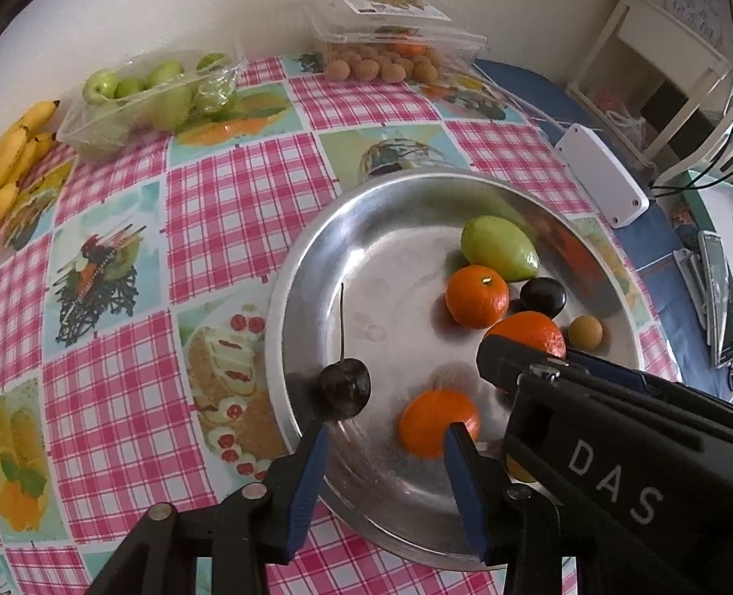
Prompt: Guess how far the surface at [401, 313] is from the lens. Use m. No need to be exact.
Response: 0.19 m

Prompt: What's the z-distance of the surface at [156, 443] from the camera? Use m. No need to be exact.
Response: 0.14 m

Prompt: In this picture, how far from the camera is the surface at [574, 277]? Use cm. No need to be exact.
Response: 20 cm

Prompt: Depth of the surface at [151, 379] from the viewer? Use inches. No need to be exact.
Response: 6 in

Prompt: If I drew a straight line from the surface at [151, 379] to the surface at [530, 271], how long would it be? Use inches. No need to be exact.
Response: 9 in

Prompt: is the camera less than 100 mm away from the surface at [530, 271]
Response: no

